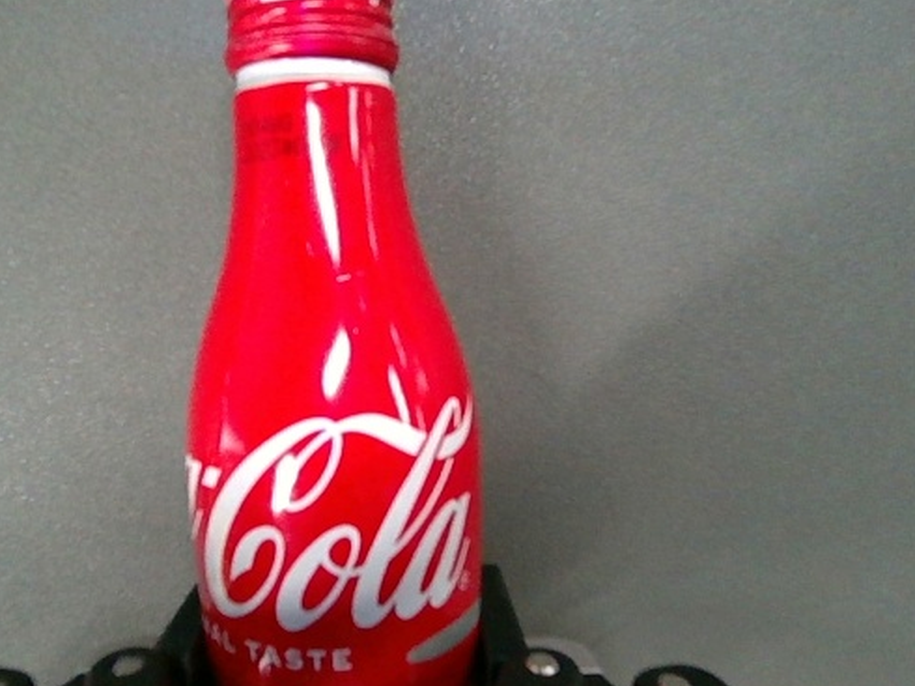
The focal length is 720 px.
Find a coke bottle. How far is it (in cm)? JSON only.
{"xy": [333, 462], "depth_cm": 9.9}
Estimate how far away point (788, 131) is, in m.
0.150
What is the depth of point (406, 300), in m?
0.105
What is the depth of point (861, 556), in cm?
16.0
